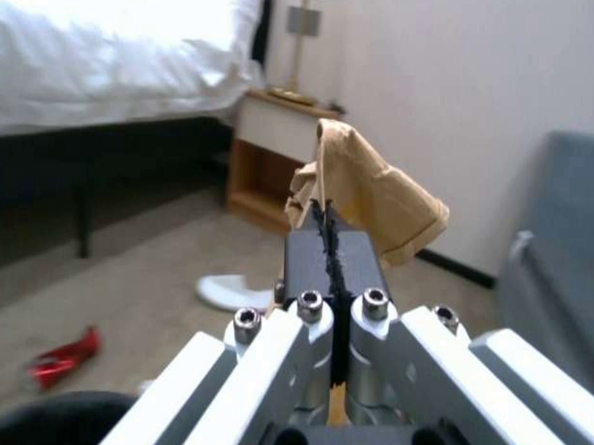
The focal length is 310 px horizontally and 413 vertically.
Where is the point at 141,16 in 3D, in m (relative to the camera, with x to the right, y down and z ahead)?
(-0.505, -0.504, 1.000)

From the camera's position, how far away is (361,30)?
1.495m

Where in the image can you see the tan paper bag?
(371, 190)

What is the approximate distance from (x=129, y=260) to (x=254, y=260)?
0.424 m

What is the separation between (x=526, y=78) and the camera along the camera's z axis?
1265 millimetres

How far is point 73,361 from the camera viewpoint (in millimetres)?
630

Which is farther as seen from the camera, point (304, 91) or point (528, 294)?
point (304, 91)

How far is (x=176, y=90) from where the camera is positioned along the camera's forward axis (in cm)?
103.8

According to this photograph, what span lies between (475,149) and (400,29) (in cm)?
52.9

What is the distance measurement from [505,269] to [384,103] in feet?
2.468

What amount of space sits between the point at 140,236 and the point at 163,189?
0.417 m

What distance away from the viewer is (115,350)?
0.724 meters

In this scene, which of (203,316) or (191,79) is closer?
(203,316)

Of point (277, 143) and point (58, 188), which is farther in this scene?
point (277, 143)

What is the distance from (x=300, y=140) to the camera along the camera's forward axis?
126.6 centimetres

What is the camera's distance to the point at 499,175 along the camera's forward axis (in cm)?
135.8

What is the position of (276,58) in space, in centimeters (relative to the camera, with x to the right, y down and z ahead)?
(-10.9, -67.1, 168.5)

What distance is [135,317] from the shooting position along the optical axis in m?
0.819
